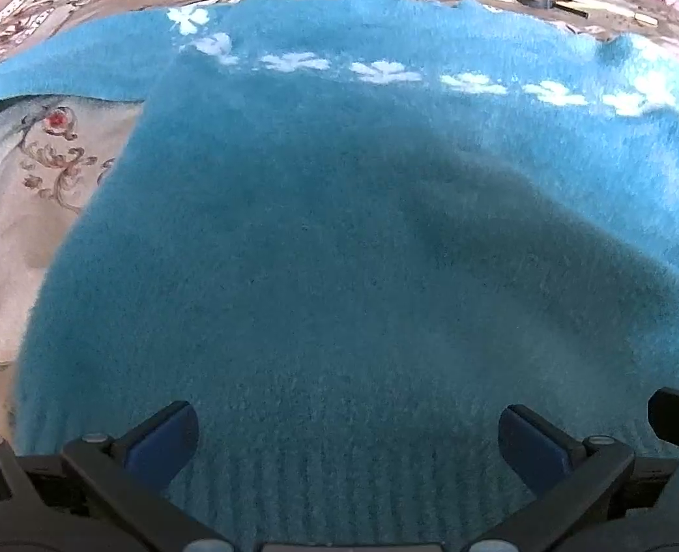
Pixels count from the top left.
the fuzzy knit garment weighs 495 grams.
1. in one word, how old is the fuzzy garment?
unknown
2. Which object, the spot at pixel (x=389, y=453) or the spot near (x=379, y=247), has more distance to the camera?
The spot near (x=379, y=247).
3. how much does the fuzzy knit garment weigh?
495 grams
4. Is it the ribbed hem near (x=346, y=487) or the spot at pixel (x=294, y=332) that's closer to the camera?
The ribbed hem near (x=346, y=487).
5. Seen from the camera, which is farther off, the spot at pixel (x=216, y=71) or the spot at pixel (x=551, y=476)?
The spot at pixel (x=216, y=71).
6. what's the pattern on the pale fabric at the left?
it has a red flower with curling brownish scrolls.
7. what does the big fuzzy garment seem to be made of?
soft knitted yarn
